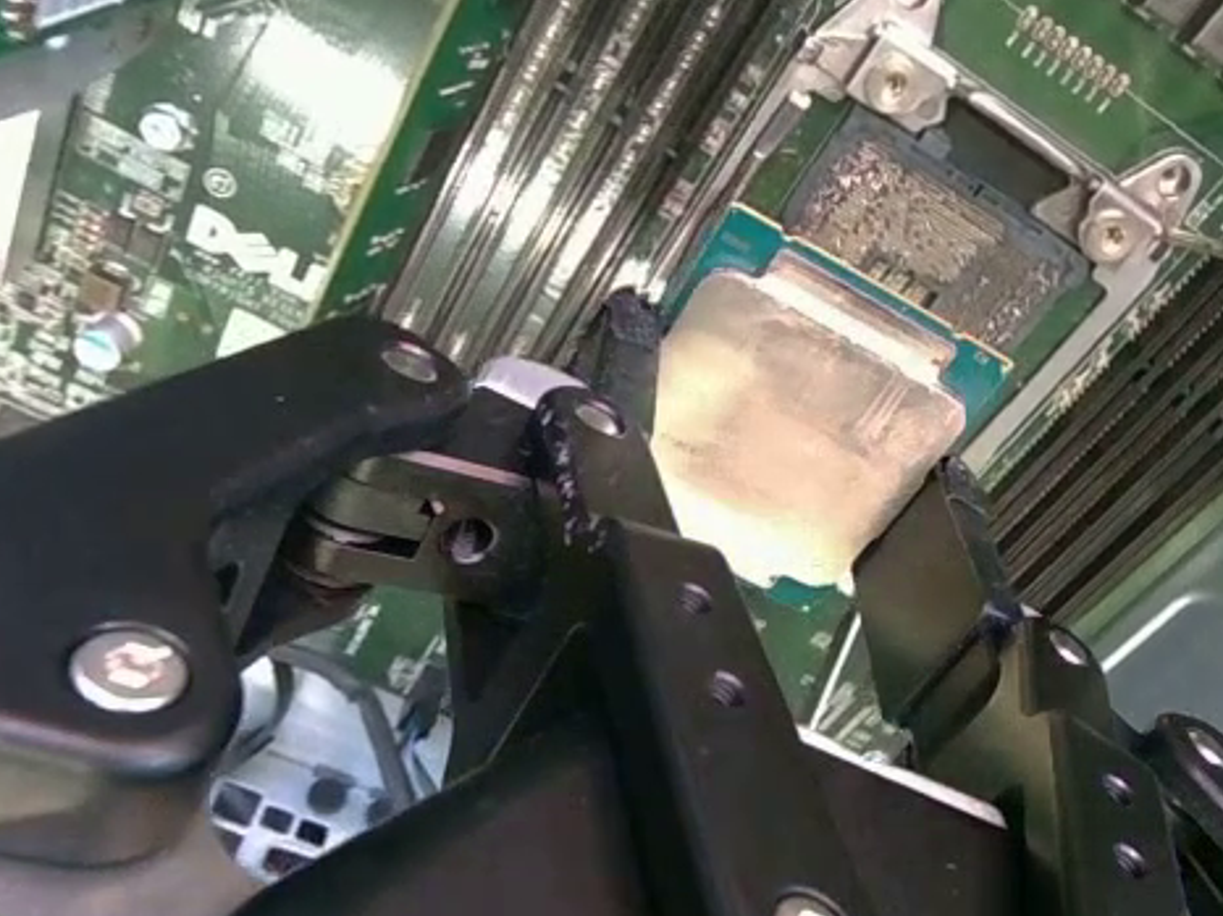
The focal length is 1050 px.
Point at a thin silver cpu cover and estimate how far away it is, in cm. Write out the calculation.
Location: (804, 413)
Edges: (665, 348), (909, 498)
Size in the image = sqrt((909 - 665)^2 + (498 - 348)^2) = 286 px
Real size: about 4.1 cm
Depth = focal length * real size / size in the image = 1050 * 4.1 / 286 = 15.1 cm
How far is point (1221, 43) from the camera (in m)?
0.159
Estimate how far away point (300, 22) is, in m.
0.164
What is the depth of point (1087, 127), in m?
0.170
